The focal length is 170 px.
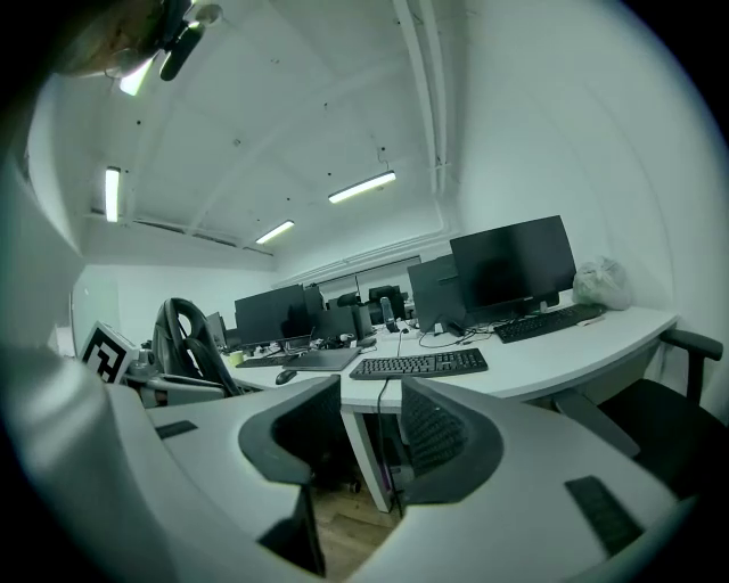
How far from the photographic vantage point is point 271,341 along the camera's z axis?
107.2 cm

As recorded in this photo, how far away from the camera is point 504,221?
57.88 inches

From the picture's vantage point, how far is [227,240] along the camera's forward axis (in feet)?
11.895

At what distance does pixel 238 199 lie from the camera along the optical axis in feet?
8.947

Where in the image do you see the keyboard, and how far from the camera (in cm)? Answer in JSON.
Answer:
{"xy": [420, 366], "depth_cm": 51.0}

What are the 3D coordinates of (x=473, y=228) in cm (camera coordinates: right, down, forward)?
(174.8, -104.2, 247.7)

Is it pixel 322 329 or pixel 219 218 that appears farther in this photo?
pixel 219 218

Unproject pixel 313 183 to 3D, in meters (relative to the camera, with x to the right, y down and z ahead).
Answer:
(-1.040, -2.112, 2.973)

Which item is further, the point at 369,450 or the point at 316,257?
the point at 316,257

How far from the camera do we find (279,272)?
4701mm

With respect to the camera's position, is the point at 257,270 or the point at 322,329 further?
the point at 257,270

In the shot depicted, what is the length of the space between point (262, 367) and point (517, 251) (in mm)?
1460

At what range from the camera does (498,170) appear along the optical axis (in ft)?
4.087

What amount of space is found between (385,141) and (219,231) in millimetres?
4271

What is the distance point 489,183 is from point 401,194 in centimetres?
207.6

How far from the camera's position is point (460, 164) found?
2168mm

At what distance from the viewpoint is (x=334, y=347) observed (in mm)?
1031

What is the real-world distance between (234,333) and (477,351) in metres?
2.144
